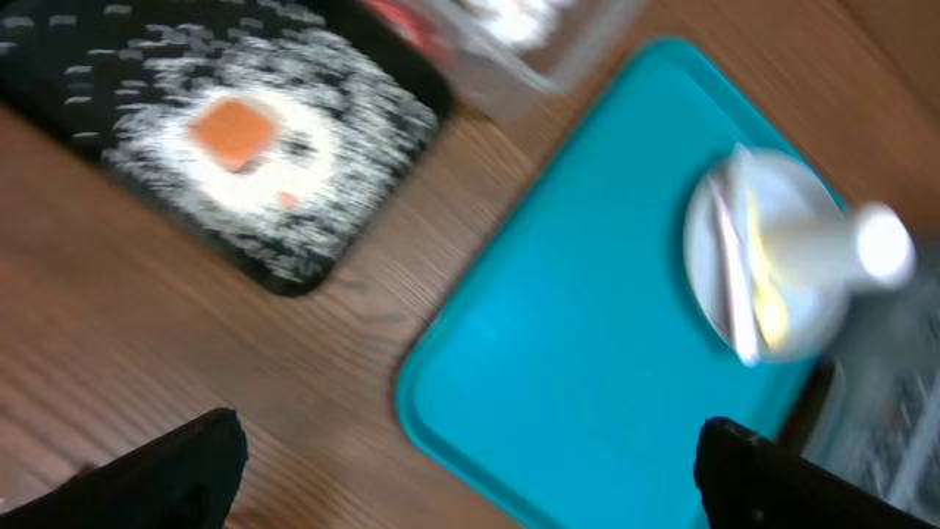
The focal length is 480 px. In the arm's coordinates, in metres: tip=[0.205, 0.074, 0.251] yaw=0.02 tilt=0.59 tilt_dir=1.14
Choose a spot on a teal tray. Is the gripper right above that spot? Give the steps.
Teal tray: pixel (569, 375)
Spot straight below the gripper: (366, 335)
Gap right in the picture ≈ 0.160 m
Gap up in the picture ≈ -0.033 m
Picture right, in the arm's axes = (cos(yaw), sin(yaw)) = (cos(0.02), sin(0.02)) = (1.000, 0.020)
Picture up, in the arm's axes = (-sin(yaw), cos(yaw)) = (-0.020, 1.000)
Move = gap right · picture right + gap up · picture up = 0.160 · (1.000, 0.020) + (-0.033) · (-0.020, 1.000) = (0.161, -0.030) m
Target = tip + move = (0.205, 0.074) + (0.161, -0.030) = (0.366, 0.044) m
Length of the move = √(0.161² + (-0.030)²) = 0.164 m
Lined up (within 0.02 m)? 0.164 ≥ 0.02, so no
